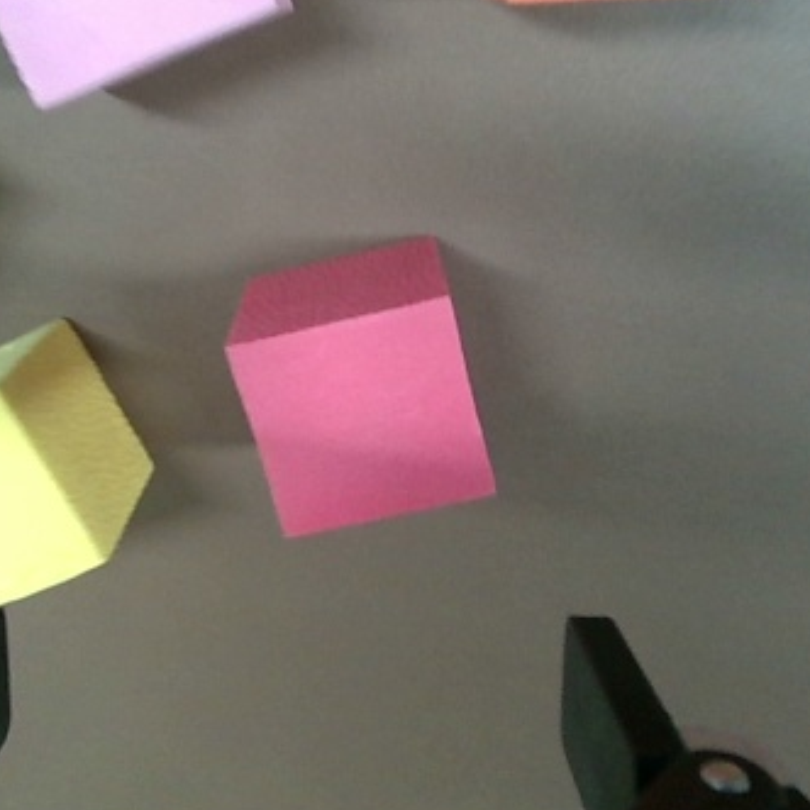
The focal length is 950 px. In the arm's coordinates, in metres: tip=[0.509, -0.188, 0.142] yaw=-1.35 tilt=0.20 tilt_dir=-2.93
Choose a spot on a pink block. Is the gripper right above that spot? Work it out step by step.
Pink block: at (347, 354)
Spot straight below the gripper: (308, 439)
Gap right in the image ≈ 0.012 m
Gap up in the image ≈ 0.024 m
Image right, in the arm's axes = (cos(yaw), sin(yaw)) = (cos(-1.35), sin(-1.35)) = (0.219, -0.976)
Image up, in the arm's axes = (-sin(yaw), cos(yaw)) = (0.976, 0.219)
Move = gap right × image right + gap up × image up = 0.012 × (0.219, -0.976) + 0.024 × (0.976, 0.219) = (0.026, -0.006) m
Target = tip + move = (0.509, -0.188) + (0.026, -0.006) = (0.535, -0.194) m
Length of the move = √(0.026² + (-0.006)²) = 0.027 m
Lined up (within 0.02 m)? 0.027 ≥ 0.02, so no
